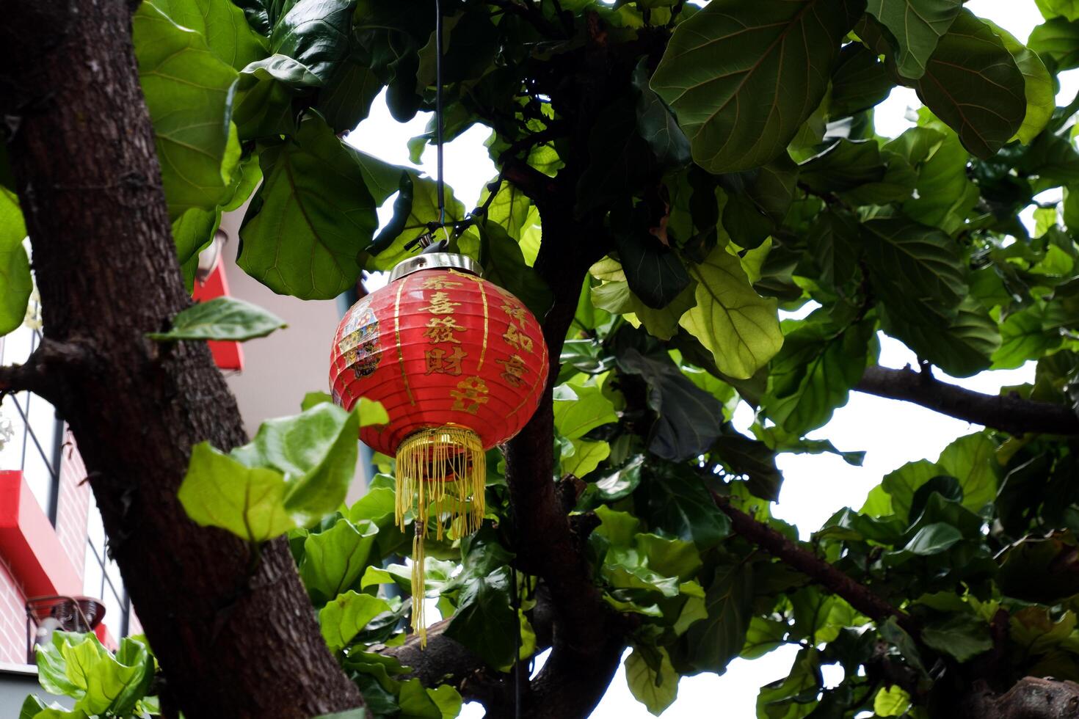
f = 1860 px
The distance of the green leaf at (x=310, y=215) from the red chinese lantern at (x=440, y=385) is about 0.5 m.
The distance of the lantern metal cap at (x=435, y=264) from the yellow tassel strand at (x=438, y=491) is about 0.3 m.
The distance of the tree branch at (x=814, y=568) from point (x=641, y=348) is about 0.5 m.
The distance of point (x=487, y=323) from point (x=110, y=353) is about 0.7 m.
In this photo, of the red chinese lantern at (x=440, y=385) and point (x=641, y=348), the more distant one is point (x=641, y=348).
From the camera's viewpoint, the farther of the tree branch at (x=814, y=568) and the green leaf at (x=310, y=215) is the tree branch.
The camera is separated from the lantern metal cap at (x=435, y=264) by 2.6 m.
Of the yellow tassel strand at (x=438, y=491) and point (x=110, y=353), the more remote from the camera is the yellow tassel strand at (x=438, y=491).
